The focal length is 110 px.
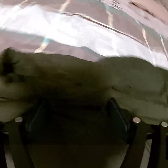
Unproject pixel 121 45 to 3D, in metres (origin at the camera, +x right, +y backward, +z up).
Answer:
(0.135, -0.331, 0.133)

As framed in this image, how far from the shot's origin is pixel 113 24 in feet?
1.194

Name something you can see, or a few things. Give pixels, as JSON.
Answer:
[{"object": "olive-green garment", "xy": [77, 79]}]

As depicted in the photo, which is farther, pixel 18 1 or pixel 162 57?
pixel 162 57

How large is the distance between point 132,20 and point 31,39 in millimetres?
506

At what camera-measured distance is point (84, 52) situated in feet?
0.895

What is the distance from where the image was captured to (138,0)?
56.2 centimetres

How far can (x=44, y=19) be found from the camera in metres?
0.280

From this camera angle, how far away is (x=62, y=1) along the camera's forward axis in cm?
34.3

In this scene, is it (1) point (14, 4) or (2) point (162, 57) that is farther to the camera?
(2) point (162, 57)

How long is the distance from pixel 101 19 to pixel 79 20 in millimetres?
98

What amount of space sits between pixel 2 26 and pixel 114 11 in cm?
50.9

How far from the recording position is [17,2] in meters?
0.283

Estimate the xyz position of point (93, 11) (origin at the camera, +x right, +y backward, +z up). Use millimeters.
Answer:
(45, -363, 306)

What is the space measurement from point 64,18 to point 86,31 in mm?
96

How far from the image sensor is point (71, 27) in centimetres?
29.4

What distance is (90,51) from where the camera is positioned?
27.9cm

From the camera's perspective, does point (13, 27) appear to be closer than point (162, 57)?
Yes
